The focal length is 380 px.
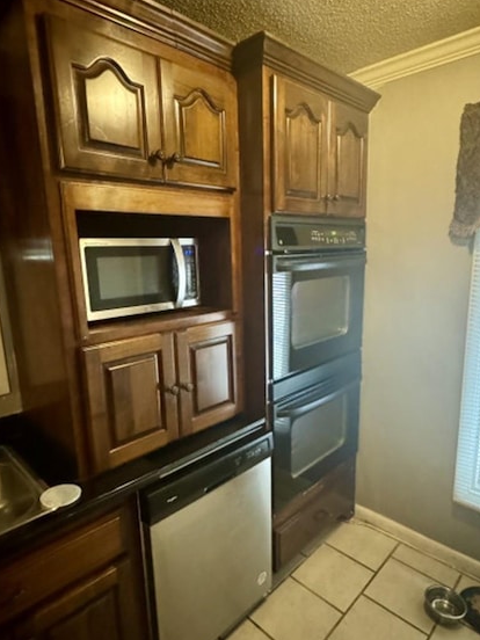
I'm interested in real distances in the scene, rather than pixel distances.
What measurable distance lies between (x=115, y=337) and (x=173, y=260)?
1.15 feet

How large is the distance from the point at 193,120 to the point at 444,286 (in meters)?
1.35

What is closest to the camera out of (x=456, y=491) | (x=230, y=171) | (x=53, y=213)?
(x=53, y=213)

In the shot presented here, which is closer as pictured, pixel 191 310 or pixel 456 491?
pixel 191 310

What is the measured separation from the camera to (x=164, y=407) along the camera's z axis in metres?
1.32

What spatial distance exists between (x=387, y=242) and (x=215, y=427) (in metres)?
1.27

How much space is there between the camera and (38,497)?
3.55 feet

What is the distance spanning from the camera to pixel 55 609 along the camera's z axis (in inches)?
40.0

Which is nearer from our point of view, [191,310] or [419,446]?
[191,310]

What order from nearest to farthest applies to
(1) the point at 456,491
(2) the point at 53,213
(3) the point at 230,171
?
(2) the point at 53,213, (3) the point at 230,171, (1) the point at 456,491

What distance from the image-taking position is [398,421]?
207 cm

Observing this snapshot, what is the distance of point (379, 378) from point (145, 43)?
182cm

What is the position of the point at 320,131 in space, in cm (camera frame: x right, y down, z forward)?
(34, -80, 167)

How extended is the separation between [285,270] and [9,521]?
4.19 feet

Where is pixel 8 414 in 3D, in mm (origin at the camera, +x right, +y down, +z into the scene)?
(-890, 365, 1462)

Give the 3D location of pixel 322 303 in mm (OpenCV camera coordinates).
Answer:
(387, -77, 1806)

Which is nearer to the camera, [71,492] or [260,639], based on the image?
[71,492]

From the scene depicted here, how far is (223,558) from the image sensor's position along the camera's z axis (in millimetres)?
1435

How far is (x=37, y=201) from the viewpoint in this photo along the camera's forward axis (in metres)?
1.07

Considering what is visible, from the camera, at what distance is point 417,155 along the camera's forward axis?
6.06 ft

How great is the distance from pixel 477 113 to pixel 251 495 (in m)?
1.83

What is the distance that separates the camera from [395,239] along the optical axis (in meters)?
1.96

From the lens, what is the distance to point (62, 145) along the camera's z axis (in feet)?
3.35
